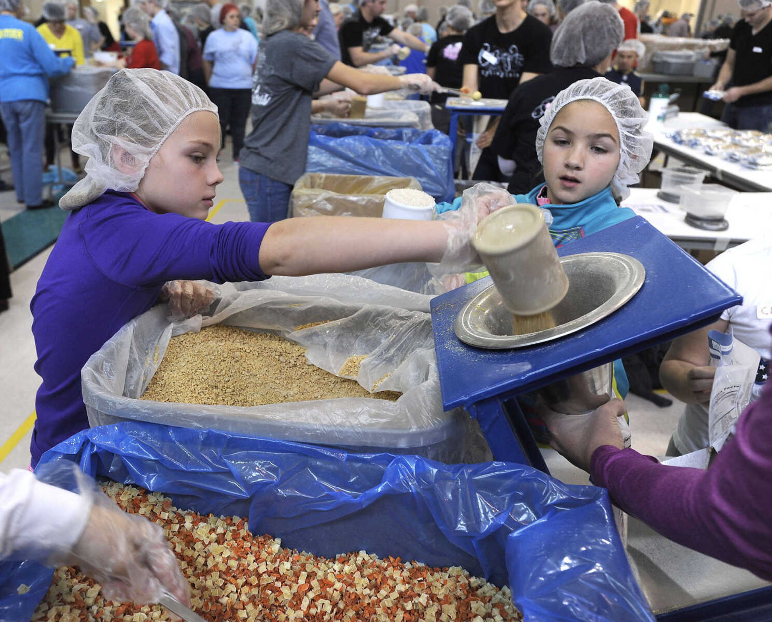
The segment joining the metal funnel at column 570, row 314 and the clear plastic glove at column 117, row 545 has a length of 0.61m.
The real-world distance between pixel column 67, row 301 and the plastic glove on hand at column 468, row 225 is approximately 0.54m.
Measured from the camera, the metal funnel is 1.09m away.
Along the camera's viewing axis, the clear plastic glove at column 117, row 545 is 0.86m out.
